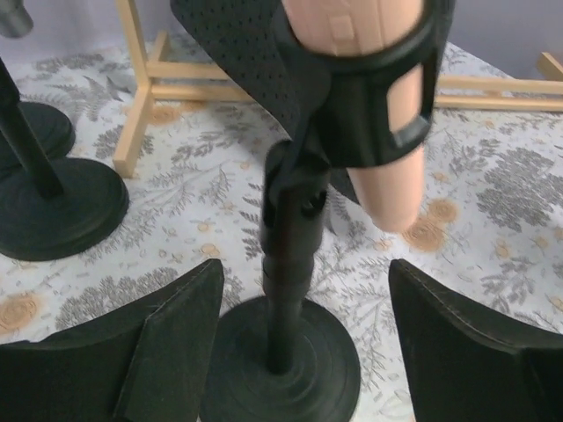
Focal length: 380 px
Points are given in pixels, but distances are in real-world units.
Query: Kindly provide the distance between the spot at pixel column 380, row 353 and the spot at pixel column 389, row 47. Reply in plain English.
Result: Straight-line distance, the spot at pixel column 380, row 353 to the spot at pixel column 389, row 47: 0.236 metres.
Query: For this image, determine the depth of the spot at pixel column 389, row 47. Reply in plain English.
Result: Judging by eye, the spot at pixel column 389, row 47 is 0.090 metres from the camera.
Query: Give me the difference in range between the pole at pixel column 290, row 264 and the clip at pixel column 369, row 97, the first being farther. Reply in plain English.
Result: From the camera, the pole at pixel column 290, row 264 is more distant than the clip at pixel column 369, row 97 by 0.048 metres.
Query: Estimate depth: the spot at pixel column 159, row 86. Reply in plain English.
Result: The spot at pixel column 159, row 86 sits 0.452 metres from the camera.
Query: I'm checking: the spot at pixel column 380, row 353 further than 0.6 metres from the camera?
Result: No
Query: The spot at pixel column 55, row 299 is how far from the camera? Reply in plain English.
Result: The spot at pixel column 55, row 299 is at a depth of 0.290 metres.
